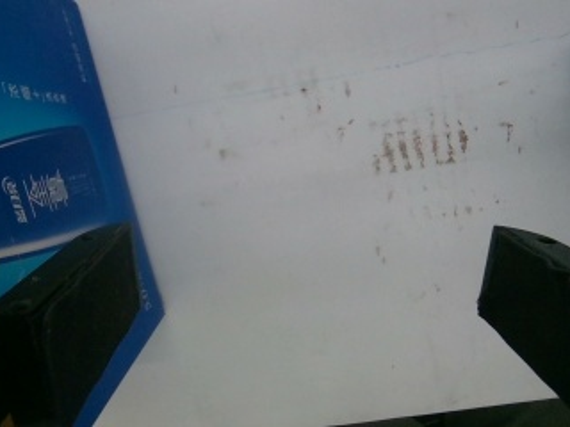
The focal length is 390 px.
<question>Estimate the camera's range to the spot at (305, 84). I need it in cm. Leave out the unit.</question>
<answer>28.3</answer>
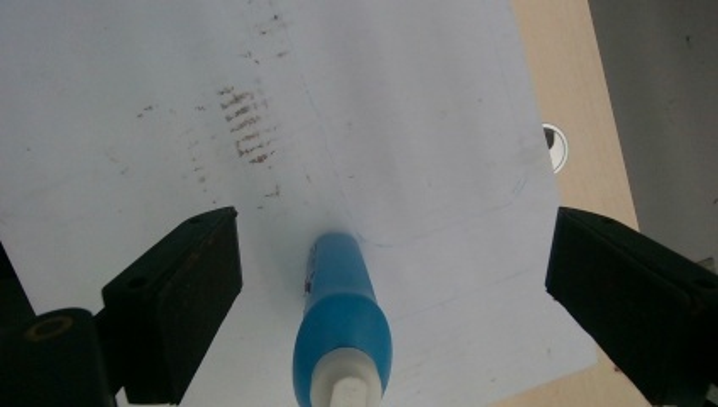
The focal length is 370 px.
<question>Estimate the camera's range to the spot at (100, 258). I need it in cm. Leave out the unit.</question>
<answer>33.3</answer>
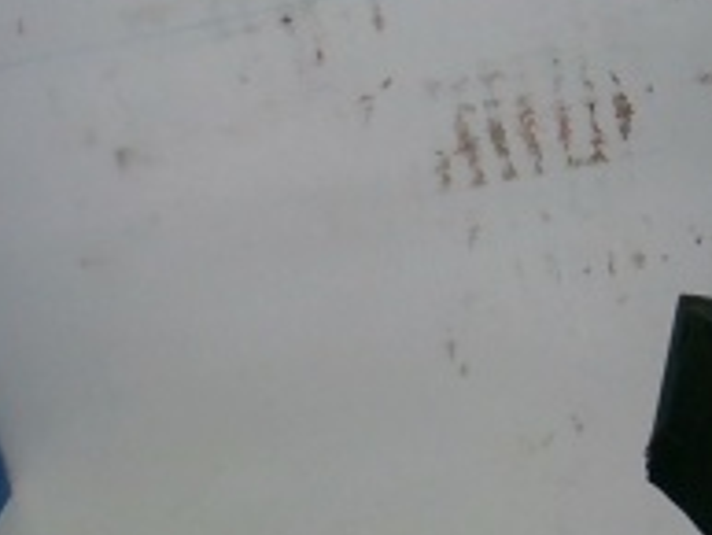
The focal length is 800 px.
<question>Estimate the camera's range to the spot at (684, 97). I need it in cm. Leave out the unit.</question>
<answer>31.0</answer>
